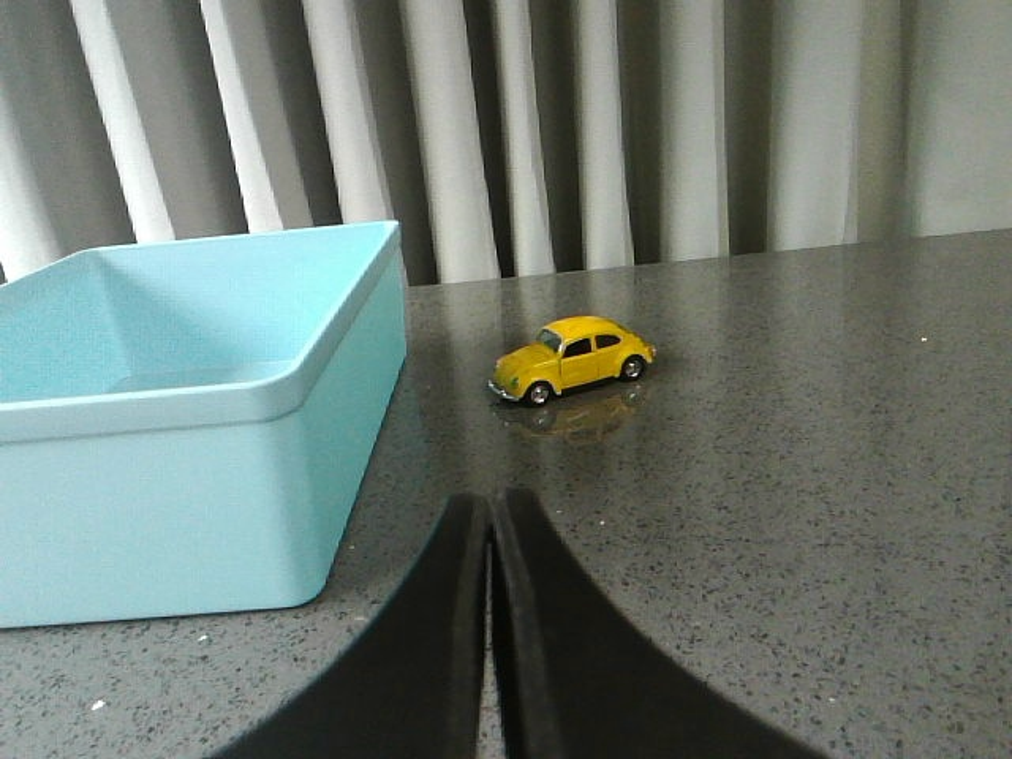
**Please estimate how far the yellow beetle at pixel (574, 351) lies from the blue box at pixel (233, 451). No need to be exact.**
250 mm.

**What's the minimum gripper opening that fits around the yellow beetle? No need to be exact.**
45 mm.

